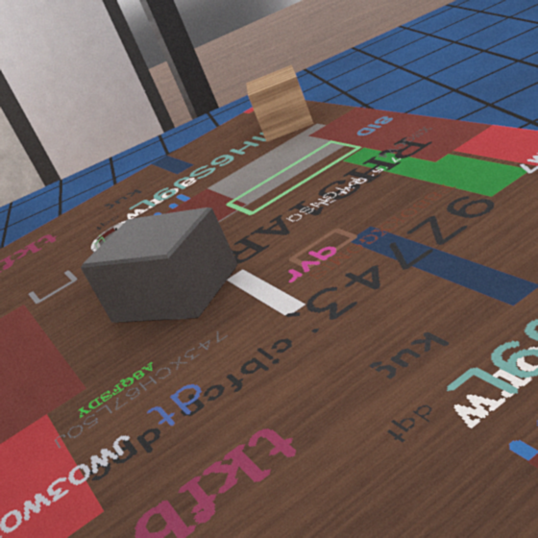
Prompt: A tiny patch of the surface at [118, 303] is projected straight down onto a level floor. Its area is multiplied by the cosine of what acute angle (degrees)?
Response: 90°

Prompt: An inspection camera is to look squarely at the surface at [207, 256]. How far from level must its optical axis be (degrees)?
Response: 0°

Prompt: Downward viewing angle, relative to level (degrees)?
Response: 27°

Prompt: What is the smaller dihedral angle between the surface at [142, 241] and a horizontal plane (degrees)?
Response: 0°

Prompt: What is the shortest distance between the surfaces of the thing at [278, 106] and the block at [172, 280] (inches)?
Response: 5.9 inches

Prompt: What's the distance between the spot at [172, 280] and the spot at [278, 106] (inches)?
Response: 7.9 inches

